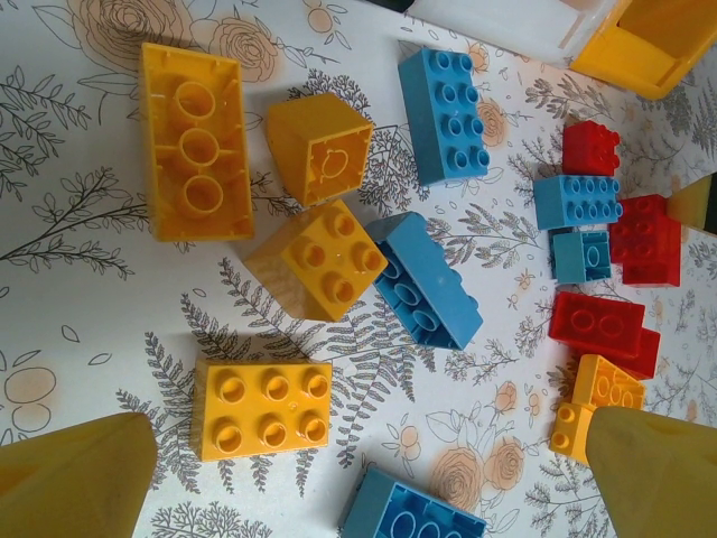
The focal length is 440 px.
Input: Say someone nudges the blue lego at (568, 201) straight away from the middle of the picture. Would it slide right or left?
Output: Right.
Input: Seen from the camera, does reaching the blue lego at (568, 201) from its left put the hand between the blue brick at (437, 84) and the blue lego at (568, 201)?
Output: Yes.
